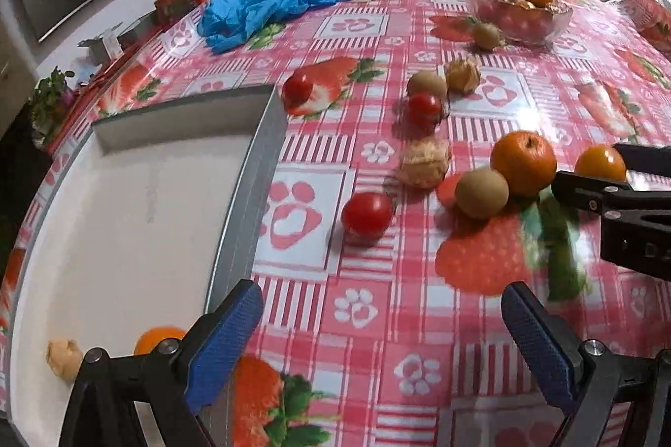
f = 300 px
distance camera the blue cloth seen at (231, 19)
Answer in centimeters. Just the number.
31.7

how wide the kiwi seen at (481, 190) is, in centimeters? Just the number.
2.7

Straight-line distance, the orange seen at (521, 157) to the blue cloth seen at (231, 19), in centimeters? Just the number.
38.6

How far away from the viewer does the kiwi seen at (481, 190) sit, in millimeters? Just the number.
141

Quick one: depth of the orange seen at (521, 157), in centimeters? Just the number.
14.2

